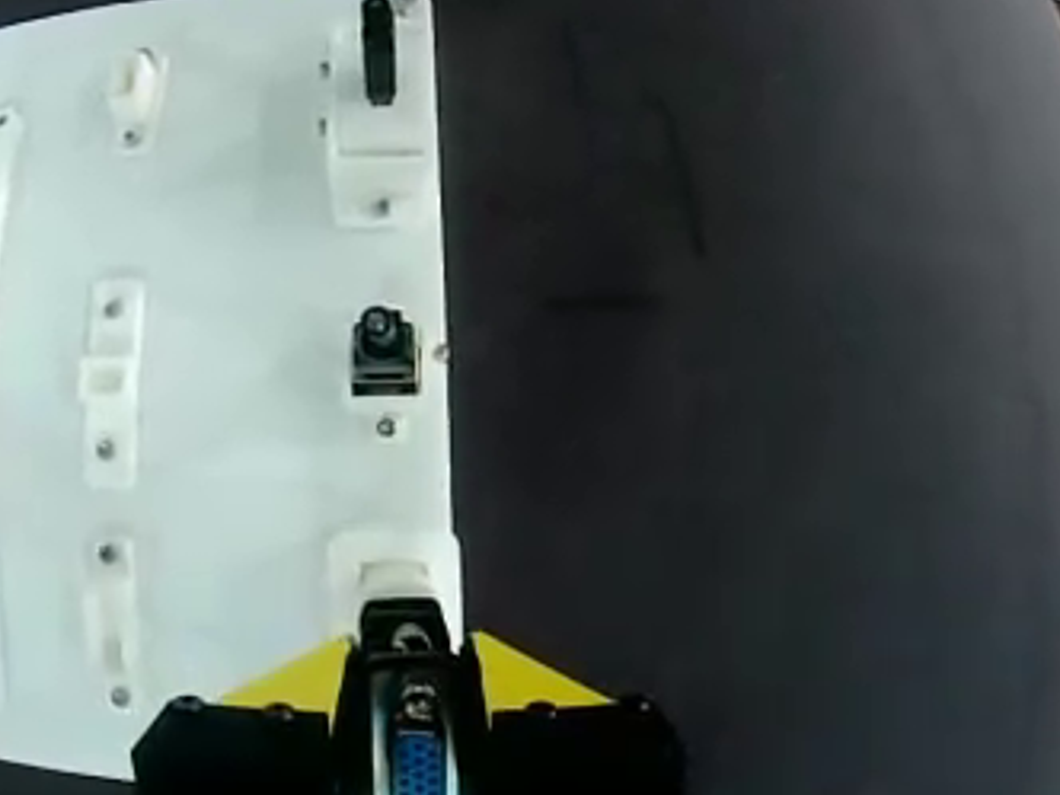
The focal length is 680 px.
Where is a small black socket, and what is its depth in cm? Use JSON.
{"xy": [387, 343], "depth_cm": 16.1}
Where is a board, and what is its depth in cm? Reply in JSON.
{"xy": [228, 234], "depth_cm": 18.3}
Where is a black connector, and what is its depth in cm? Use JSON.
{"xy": [378, 49], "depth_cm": 14.8}
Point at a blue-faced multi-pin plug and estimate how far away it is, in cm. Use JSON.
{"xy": [410, 783], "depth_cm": 9.3}
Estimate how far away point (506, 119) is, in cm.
20.3
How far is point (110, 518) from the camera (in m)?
0.171
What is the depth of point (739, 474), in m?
0.196
